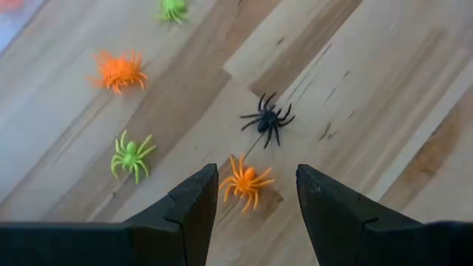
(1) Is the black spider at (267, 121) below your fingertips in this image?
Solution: No.
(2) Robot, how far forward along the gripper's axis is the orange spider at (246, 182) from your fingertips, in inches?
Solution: Still 1.4in.
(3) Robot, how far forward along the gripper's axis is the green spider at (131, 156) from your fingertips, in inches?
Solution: Still 1.9in.
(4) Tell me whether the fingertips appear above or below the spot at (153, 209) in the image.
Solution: The fingertips appear above the spot at (153, 209) in the image.
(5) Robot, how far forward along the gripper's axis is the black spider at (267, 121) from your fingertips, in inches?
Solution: Still 2.1in.
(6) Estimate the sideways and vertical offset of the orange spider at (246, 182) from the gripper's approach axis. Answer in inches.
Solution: Shift 0.2in left and 1.0in down.
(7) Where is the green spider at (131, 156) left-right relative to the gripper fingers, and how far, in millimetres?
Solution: From here, 82mm left.
